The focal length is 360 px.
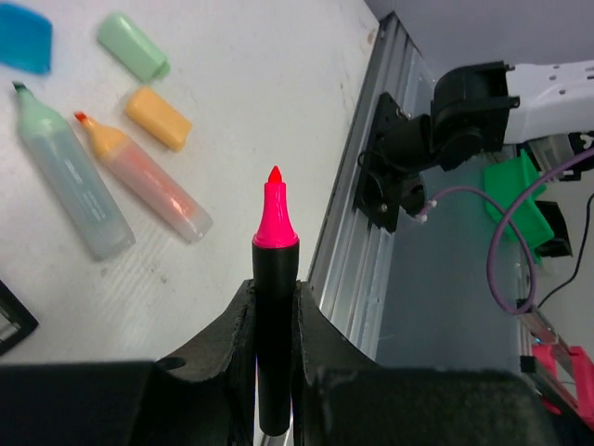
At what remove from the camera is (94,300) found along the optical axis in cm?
19.9

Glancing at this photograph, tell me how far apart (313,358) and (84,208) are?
175mm

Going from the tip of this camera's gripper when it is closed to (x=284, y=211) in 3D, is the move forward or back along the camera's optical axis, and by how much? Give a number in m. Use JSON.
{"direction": "back", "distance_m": 0.023}

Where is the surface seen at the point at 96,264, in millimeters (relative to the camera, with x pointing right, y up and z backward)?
(-117, -22, -204)

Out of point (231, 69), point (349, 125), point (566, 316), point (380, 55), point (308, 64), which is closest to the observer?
point (231, 69)

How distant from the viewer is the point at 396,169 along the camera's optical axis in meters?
0.421

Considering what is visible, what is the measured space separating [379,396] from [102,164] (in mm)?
229

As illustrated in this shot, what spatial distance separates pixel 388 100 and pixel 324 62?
117 mm

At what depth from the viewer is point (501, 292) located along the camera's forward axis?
664 mm

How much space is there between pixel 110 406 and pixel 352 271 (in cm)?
34.4

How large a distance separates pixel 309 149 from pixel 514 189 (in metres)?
0.487

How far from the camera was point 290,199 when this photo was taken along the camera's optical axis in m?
0.331

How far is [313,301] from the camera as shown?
0.387 feet

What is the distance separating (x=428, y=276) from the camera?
0.484 metres

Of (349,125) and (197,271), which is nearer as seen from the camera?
(197,271)

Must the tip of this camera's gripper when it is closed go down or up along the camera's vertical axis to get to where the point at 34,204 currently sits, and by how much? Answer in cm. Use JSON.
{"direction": "up", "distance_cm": 3.6}

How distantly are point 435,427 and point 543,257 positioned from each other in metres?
1.332

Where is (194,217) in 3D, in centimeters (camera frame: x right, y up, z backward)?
(-7.3, 0.5, -24.2)

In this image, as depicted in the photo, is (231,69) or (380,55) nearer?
(231,69)

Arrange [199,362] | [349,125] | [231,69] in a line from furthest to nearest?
1. [349,125]
2. [231,69]
3. [199,362]

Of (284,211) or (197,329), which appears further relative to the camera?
(197,329)

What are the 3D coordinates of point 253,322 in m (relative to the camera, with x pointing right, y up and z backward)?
(-0.014, -0.028, -0.105)

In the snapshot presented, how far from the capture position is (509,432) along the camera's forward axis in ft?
0.100

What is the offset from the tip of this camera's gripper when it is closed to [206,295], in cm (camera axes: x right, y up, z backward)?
(-5.8, -2.3, -10.1)

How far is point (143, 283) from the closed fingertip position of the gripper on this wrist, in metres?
0.115

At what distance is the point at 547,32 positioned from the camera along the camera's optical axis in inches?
21.96

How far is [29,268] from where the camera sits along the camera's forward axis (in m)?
0.182
